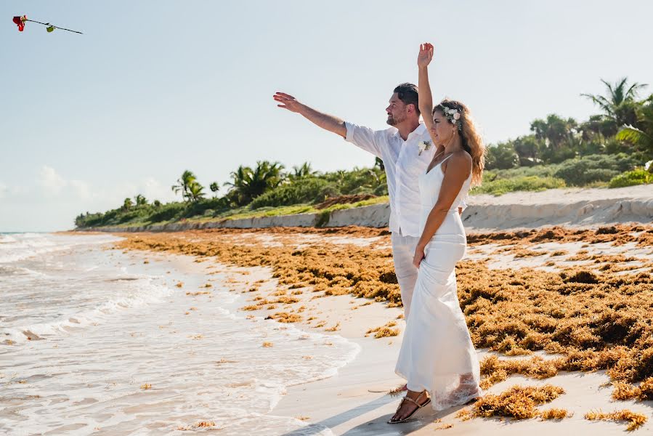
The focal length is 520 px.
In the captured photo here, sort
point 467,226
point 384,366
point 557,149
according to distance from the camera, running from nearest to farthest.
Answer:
point 384,366, point 467,226, point 557,149

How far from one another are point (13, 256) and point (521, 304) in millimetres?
26323

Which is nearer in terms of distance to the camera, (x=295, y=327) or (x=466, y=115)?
(x=466, y=115)

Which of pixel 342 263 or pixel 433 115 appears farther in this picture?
pixel 342 263

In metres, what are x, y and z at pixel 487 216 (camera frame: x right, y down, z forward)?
(5.41, -0.06, 17.53)

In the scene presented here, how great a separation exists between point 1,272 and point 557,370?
1783 cm

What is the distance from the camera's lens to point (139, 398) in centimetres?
403

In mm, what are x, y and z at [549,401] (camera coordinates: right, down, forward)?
(1375, 1131, 3207)

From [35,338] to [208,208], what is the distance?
180ft

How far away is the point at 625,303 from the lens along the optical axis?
193 inches

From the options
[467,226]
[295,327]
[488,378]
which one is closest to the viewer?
[488,378]

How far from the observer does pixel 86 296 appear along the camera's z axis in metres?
10.1

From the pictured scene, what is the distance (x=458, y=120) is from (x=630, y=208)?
12.5m

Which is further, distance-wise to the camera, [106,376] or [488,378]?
[106,376]

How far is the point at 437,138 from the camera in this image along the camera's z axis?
10.9ft

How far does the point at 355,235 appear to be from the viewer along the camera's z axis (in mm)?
20016

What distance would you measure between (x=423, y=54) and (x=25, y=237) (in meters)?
65.9

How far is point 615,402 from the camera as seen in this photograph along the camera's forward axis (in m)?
3.04

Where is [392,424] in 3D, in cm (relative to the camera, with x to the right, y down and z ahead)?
(40, 125, 316)

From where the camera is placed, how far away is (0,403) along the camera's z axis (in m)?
4.07

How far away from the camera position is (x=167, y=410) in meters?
3.71

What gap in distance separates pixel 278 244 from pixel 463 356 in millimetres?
17227

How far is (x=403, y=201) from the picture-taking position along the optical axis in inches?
142
